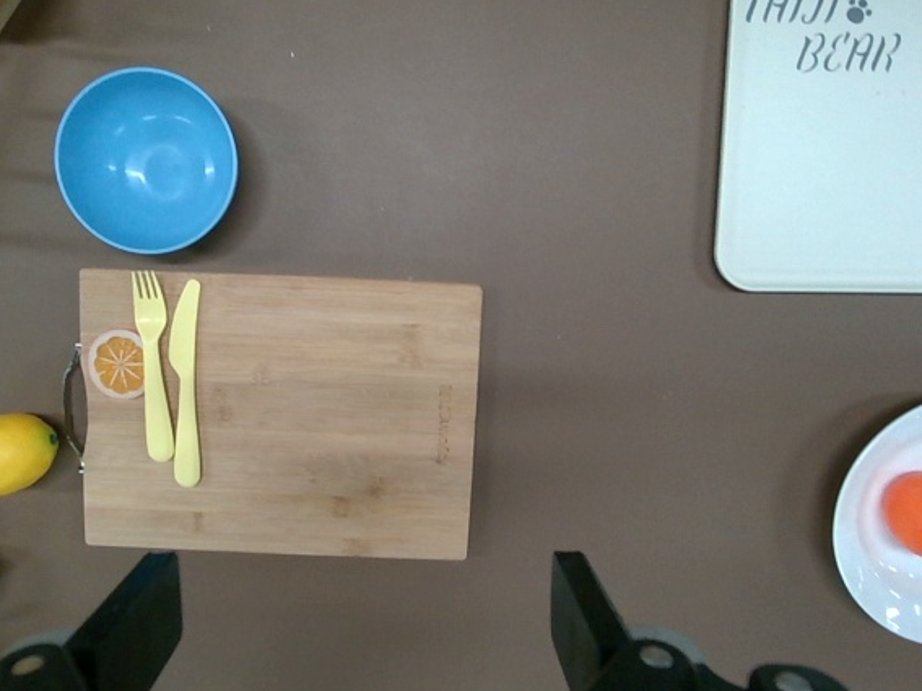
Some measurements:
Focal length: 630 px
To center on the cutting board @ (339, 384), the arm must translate left.
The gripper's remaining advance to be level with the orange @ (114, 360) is 34.8 cm.
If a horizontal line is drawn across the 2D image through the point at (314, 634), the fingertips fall above it.
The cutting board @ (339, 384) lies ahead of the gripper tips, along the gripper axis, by 35.7 cm.
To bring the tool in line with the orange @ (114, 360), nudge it left.
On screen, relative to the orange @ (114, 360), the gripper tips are lower.
